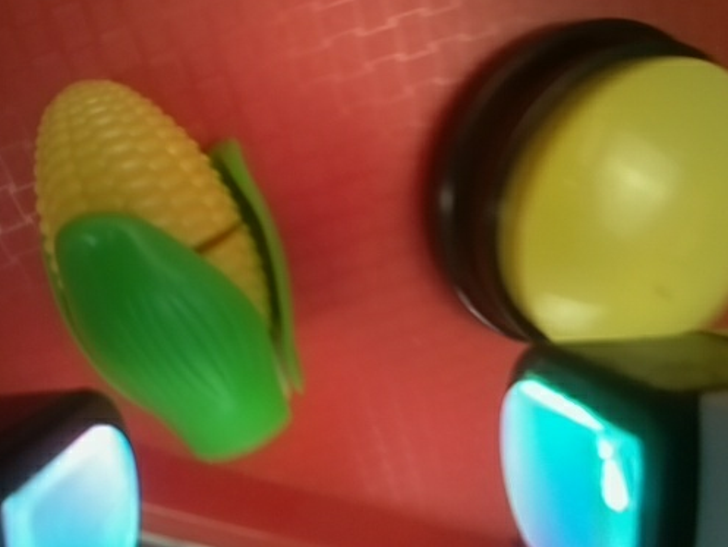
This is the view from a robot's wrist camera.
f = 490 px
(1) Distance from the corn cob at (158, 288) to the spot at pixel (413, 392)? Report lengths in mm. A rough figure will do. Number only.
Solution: 96
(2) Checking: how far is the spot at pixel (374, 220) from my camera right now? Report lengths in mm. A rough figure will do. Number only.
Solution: 127
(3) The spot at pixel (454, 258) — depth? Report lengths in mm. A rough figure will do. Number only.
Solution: 122
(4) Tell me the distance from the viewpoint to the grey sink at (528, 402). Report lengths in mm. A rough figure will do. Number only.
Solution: Not found.
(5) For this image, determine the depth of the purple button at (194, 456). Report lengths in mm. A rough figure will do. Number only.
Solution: Not in the image.
